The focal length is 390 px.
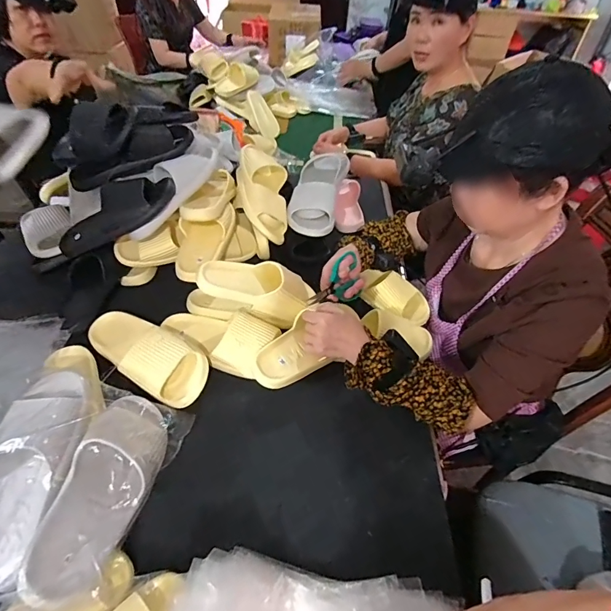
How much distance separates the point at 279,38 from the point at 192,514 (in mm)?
2430

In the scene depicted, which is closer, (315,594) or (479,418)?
(315,594)

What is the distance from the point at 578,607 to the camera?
250 millimetres

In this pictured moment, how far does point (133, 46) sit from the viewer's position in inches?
87.47

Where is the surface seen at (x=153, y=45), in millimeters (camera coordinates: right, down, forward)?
(-860, -1471, 2194)

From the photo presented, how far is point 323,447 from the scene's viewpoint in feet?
2.048

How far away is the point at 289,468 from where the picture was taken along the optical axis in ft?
1.968

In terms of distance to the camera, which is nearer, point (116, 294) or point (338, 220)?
point (116, 294)

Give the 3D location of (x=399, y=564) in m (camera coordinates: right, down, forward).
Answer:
(0.129, 0.357, 0.535)

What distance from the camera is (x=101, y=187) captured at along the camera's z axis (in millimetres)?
787

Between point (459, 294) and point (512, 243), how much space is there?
146 mm

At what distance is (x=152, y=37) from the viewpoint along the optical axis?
2161 mm

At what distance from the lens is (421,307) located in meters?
0.808

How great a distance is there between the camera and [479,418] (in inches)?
24.55

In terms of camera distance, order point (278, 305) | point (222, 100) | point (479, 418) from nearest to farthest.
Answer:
point (479, 418) < point (278, 305) < point (222, 100)

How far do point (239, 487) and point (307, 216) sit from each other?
58.6 cm

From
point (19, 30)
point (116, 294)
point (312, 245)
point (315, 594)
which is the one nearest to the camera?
point (315, 594)

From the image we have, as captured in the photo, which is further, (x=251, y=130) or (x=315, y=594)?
(x=251, y=130)

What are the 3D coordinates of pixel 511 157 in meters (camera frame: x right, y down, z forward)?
(0.270, -0.195, 0.509)

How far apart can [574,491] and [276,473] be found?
731mm

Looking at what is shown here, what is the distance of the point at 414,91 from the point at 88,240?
3.827ft

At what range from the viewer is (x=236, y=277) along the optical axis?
73.2 centimetres

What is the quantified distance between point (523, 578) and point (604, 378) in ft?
4.012
